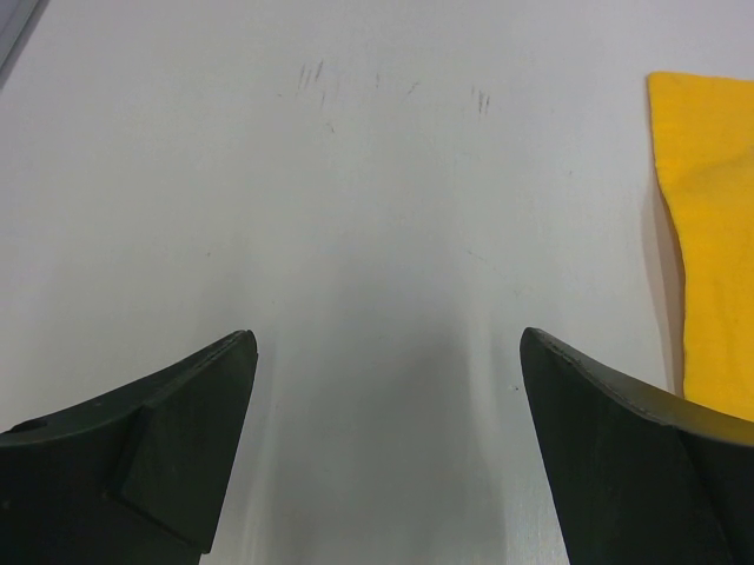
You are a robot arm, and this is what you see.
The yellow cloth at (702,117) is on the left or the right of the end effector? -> Right.
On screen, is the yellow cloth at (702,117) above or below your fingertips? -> The yellow cloth at (702,117) appears above the fingertips in the picture.
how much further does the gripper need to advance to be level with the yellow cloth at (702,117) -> Something like 0.132 metres.
